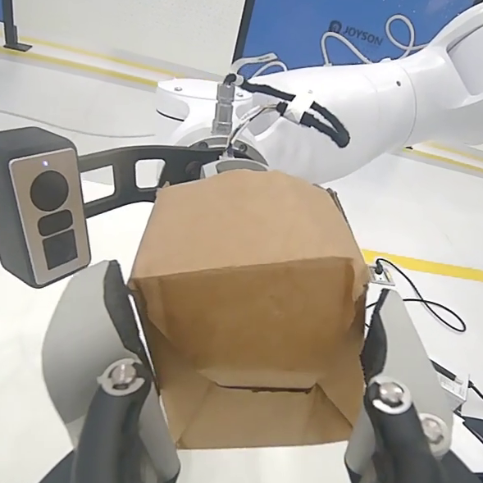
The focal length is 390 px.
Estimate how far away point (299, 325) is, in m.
0.114
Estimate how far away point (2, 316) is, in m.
0.358
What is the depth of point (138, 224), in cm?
51.8
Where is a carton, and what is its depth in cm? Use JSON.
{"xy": [250, 284], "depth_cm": 10.7}
